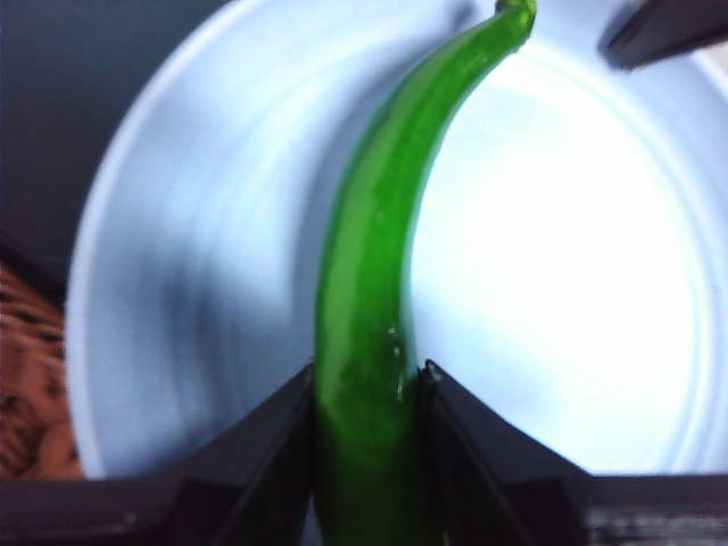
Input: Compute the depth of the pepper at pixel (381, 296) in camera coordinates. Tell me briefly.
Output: About 112mm from the camera.
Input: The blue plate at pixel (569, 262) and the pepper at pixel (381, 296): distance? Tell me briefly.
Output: About 101mm.
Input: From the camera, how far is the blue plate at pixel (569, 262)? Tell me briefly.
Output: It's roughly 185mm from the lens.
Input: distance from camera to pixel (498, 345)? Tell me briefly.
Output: The depth is 180mm.
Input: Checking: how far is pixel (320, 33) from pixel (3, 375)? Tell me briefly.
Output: 152mm or so.
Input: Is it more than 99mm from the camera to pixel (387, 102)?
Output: yes
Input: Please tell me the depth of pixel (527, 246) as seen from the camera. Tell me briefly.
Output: 184mm, roughly.
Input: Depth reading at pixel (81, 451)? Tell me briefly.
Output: It's about 121mm away.
